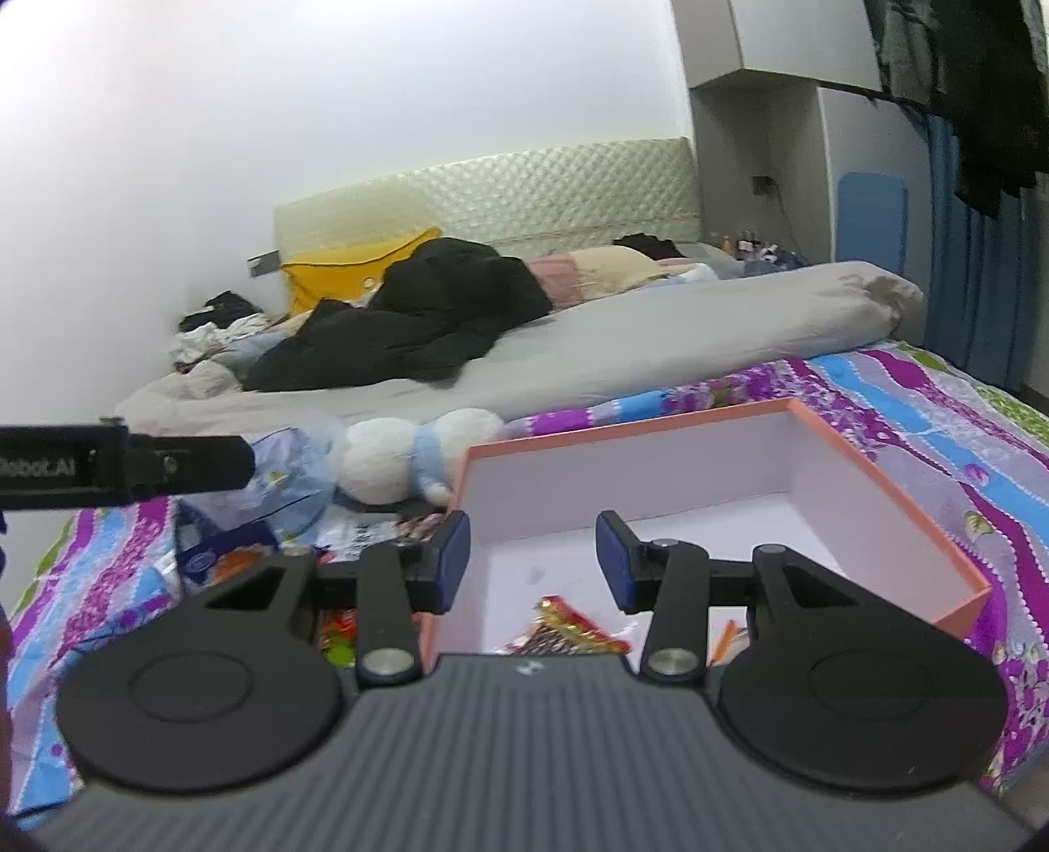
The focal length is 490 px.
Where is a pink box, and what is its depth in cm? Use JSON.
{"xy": [733, 480], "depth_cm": 47.7}
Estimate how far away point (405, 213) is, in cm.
181.7
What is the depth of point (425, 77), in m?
1.682
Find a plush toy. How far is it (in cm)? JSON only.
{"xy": [442, 442], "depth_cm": 54.1}
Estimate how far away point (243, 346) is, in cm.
107.8
